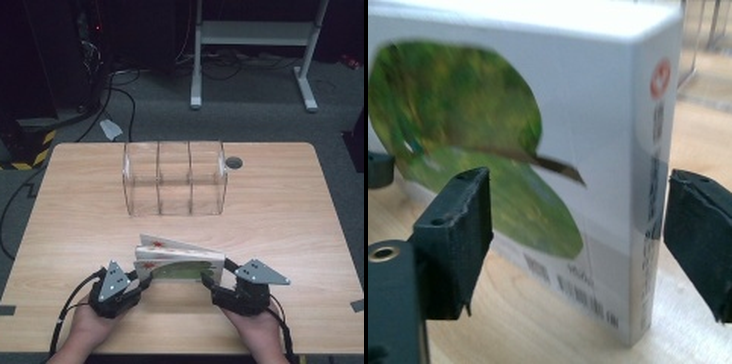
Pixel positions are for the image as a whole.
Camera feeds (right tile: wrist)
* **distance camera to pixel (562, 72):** 0.065m.
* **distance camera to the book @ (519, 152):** 0.092m.
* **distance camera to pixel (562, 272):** 0.129m.
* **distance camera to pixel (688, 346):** 0.135m.
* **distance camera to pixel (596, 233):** 0.090m.
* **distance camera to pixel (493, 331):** 0.152m.
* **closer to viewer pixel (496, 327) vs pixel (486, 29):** Pixel (486, 29).
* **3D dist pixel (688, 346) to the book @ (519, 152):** 0.109m.
